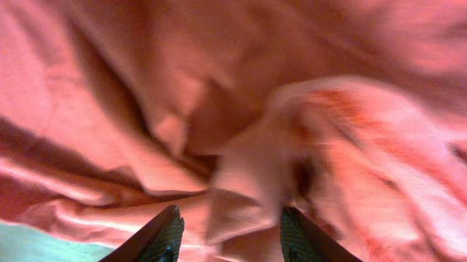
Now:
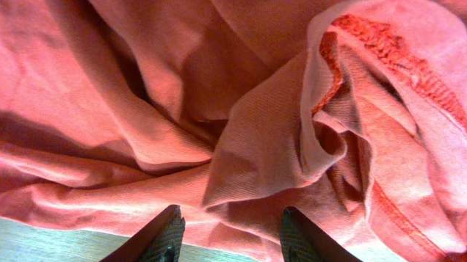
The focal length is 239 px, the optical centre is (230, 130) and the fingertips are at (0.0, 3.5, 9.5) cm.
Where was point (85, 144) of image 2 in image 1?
[101, 167]
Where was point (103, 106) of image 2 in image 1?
[116, 138]
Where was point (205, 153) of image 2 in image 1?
[200, 184]
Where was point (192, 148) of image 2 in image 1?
[188, 180]
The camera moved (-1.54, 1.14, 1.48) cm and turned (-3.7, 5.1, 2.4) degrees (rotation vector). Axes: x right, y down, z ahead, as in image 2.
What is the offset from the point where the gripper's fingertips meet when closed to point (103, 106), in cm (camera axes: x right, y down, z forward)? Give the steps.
In image 1: (116, 138)
Lens distortion: small
Corrected for the turn = (116, 138) rotated by (3.7, -5.1, -2.4) degrees = (89, 128)
Parallax in y = 128 - 106 = 22 px
Pixels from centre = 128 - 130 = -2 px
Depth = (focal length · move down - pixels from centre · move ahead) / parallax = (239 · 1.14 - (-2) · 1.48) / 22 = (272.46 - (-2.96)) / 22 = 275.42 / 22 = 12.5 cm
Right of the camera = (x - centre x) · depth / focal length = (103 - 230) · 12.5 / 239 = -6.6 cm
Down from the camera = (y - centre y) · depth / focal length = (106 - 130) · 12.5 / 239 = -1.3 cm
From the fingertips = (right, down, depth) - fingertips = (-6.6, -1.3, 12.5) - (0.0, 3.5, 9.5) = (-6.6, -4.8, 3.0) cm
Between the fingers? no
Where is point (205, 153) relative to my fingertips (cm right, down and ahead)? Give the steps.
In image 1: (200, 184)
Lens distortion: small
Corrected for the turn = (200, 184) rotated by (3.7, -5.1, -2.4) degrees = (181, 170)
Parallax in x = 181 - 205 = -24 px
Pixels from centre = 181 - 230 = -49 px
Depth = (focal length · move right - pixels from centre · move ahead) / parallax = (239 · (-1.54) - (-49) · 1.48) / (-24) = (-368.06 - (-72.52)) / (-24) = -295.54 / (-24) = 12.3 cm
Right of the camera = (x - centre x) · depth / focal length = (205 - 230) · 12.3 / 239 = -1.3 cm
Down from the camera = (y - centre y) · depth / focal length = (153 - 130) · 12.3 / 239 = 1.2 cm
From the fingertips = (right, down, depth) - fingertips = (-1.3, 1.2, 12.3) - (0.0, 3.5, 9.5) = (-1.3, -2.3, 2.8) cm
Between the fingers? no
